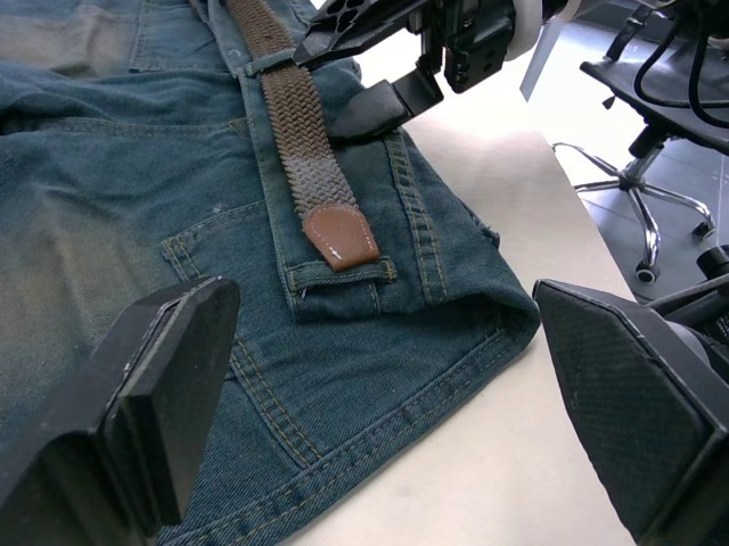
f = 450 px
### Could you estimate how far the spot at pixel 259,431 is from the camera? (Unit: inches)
approx. 8.0 inches

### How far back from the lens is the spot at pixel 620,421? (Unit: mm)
approx. 72 millimeters

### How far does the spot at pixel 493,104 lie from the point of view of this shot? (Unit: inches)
approx. 15.9 inches

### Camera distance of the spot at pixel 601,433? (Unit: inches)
approx. 3.1 inches

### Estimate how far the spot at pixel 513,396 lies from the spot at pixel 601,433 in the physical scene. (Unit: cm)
approx. 15.9 centimeters

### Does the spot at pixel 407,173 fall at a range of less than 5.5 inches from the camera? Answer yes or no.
no

